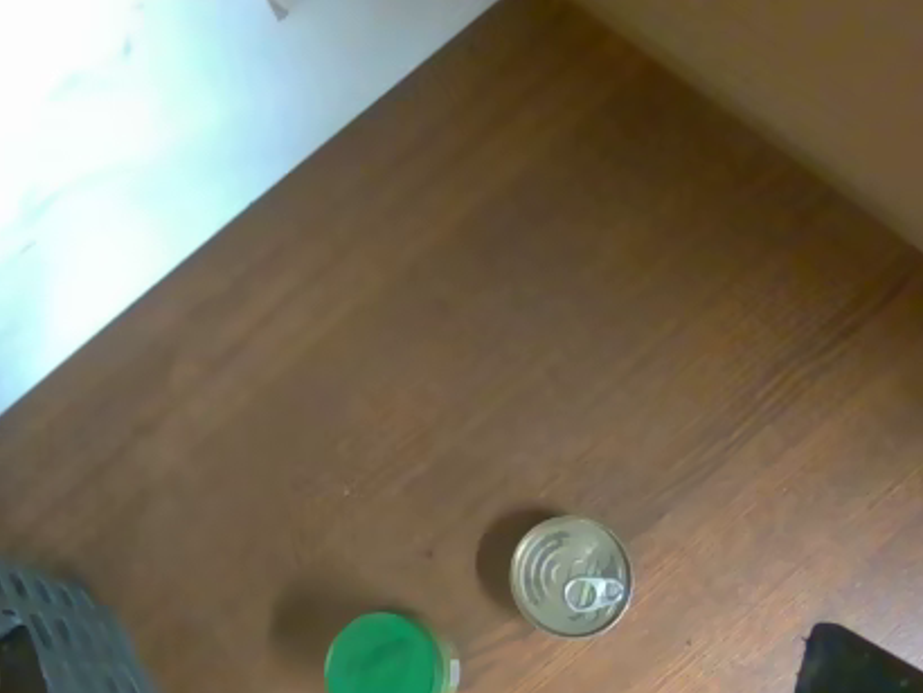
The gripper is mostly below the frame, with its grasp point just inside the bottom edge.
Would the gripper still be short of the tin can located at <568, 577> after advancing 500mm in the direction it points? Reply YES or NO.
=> NO
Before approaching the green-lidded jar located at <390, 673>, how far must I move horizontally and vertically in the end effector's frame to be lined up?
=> Left: 22mm / down: 243mm
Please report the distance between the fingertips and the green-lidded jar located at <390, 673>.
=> Around 341mm
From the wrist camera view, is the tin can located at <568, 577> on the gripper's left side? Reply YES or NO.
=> NO
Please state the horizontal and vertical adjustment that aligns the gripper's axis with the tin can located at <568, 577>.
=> Right: 87mm / down: 222mm
